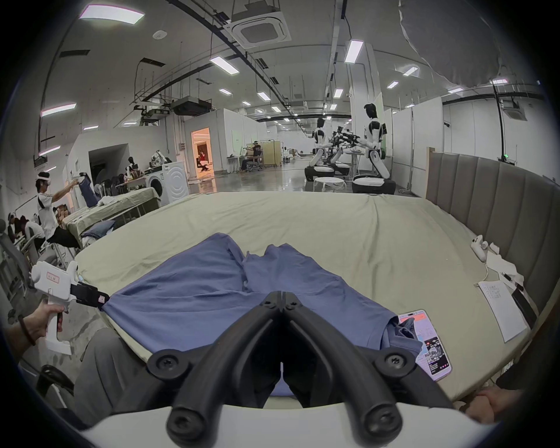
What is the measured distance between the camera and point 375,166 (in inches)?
88.46

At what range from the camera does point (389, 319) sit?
0.674ft

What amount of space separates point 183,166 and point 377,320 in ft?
11.164

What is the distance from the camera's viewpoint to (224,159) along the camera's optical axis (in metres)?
6.987

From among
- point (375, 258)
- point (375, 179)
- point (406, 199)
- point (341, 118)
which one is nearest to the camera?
point (375, 258)

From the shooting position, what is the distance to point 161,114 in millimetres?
5045

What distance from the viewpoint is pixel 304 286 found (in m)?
0.329

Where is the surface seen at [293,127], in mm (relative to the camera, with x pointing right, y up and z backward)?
(651, 4658, -7164)

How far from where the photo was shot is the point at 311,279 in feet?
1.124

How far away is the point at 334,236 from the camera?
527 mm

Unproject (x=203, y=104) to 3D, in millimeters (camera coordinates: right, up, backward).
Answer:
(-3341, 5228, -5503)

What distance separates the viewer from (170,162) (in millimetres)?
2581

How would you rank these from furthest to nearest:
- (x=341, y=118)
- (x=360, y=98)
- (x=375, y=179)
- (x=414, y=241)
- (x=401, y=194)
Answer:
1. (x=341, y=118)
2. (x=360, y=98)
3. (x=401, y=194)
4. (x=375, y=179)
5. (x=414, y=241)

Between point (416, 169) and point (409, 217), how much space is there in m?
2.837

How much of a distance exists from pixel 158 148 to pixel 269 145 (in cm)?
535.2

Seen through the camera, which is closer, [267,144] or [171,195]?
[171,195]

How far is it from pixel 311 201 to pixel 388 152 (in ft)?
12.899

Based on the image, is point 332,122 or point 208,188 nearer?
point 208,188

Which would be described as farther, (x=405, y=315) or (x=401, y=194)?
(x=401, y=194)

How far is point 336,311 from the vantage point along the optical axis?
0.836ft

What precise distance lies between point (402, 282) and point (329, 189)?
53.39 inches

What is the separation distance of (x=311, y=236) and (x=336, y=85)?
801.2cm

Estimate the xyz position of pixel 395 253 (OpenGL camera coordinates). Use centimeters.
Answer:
(33.5, -8.4, -40.4)
